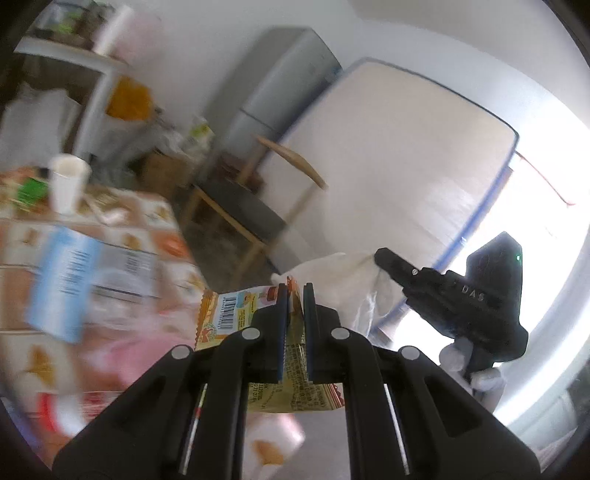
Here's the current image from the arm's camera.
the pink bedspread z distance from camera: Not in view
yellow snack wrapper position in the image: x=229, y=314
